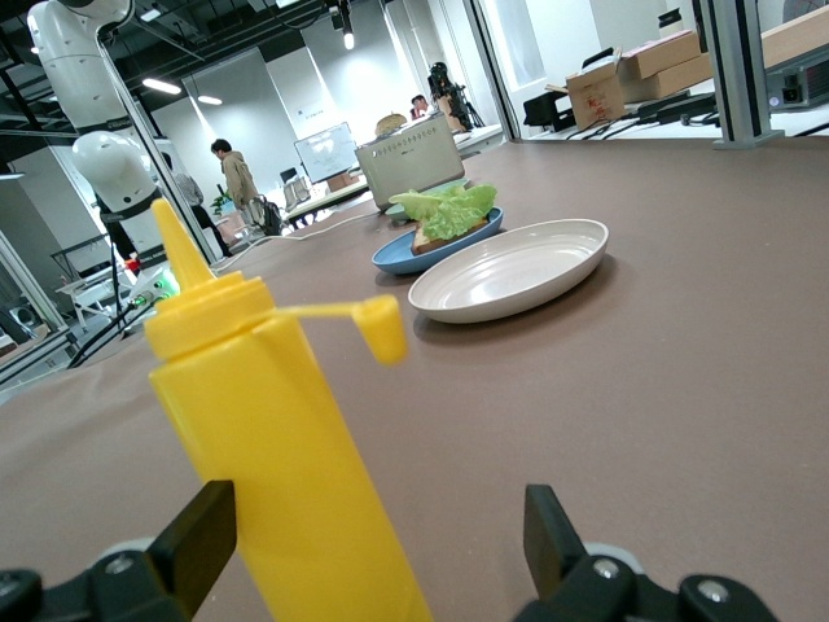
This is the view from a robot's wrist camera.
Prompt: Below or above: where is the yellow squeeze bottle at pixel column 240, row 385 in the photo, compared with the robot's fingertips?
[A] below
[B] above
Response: [B] above

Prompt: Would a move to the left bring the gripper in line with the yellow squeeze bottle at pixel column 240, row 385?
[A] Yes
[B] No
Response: [A] Yes

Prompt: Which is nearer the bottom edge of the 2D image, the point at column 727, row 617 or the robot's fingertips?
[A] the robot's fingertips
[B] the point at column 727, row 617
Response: [B] the point at column 727, row 617

